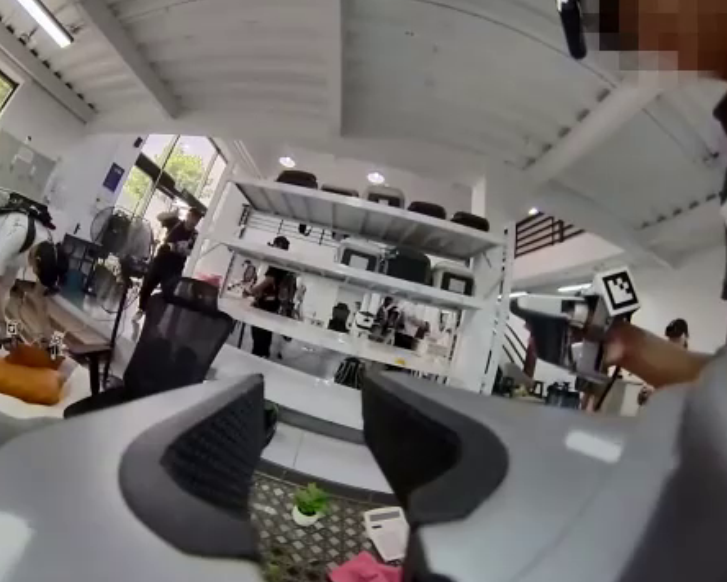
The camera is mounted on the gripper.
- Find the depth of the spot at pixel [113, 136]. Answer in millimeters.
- Somewhere near 2184 mm.
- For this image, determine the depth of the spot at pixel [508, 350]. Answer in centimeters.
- I'd estimate 505.3 cm.
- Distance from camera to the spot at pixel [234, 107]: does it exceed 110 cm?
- yes
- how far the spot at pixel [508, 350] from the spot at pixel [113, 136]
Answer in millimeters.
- It comes to 8410 mm.
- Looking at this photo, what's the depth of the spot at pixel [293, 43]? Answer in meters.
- Depth: 1.192 m.
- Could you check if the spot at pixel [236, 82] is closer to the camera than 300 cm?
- yes
